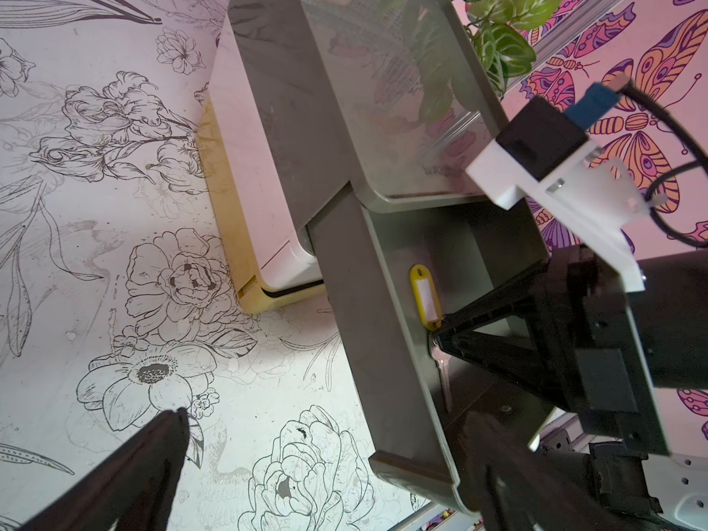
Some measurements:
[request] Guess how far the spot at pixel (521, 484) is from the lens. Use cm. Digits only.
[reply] 8.2
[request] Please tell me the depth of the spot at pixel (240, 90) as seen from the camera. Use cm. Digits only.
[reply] 21.6
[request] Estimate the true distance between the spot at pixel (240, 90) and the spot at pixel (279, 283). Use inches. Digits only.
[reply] 5.5
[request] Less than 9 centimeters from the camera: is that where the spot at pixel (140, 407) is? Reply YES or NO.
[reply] NO
